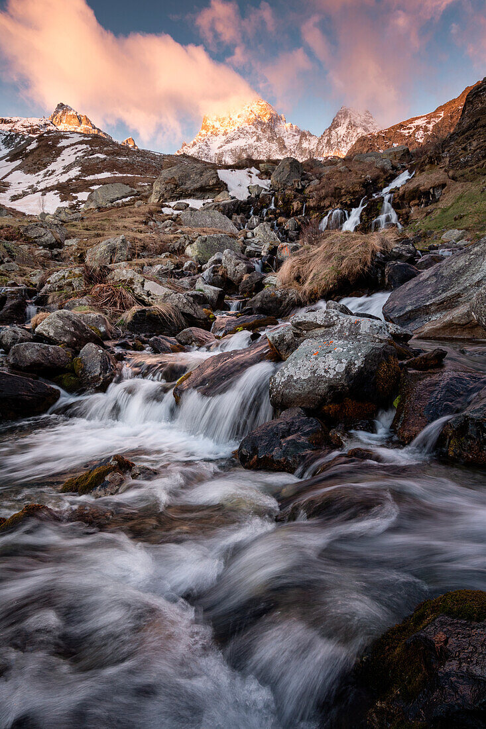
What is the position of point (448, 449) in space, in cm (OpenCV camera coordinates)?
(180, 75, 303)

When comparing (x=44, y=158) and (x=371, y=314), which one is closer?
(x=371, y=314)

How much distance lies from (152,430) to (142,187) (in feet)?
133

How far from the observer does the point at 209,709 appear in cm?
132

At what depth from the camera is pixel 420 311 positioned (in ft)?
21.9

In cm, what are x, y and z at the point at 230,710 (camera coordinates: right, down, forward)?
(-5, 133, 133)

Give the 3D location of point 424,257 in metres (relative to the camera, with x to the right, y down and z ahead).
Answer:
(4.92, -2.91, 9.41)

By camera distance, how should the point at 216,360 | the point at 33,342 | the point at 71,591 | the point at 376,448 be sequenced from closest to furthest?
the point at 71,591
the point at 376,448
the point at 216,360
the point at 33,342

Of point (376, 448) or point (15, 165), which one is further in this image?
point (15, 165)

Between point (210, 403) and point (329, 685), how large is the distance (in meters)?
4.05

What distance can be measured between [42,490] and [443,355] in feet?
15.4

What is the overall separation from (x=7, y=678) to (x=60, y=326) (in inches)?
282

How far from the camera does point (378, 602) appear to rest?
1.57m

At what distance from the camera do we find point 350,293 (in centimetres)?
900

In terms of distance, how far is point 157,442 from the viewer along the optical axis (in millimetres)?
4961

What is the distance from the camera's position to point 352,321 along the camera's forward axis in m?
4.53

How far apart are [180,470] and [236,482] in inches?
32.0

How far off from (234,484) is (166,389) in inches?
123

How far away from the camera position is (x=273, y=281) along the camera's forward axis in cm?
1169

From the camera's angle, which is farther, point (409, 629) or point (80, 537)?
point (80, 537)

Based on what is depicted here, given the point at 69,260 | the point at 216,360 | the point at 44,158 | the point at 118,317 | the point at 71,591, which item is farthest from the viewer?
the point at 44,158

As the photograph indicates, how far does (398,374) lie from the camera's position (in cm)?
391

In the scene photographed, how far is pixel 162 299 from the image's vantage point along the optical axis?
1069 centimetres
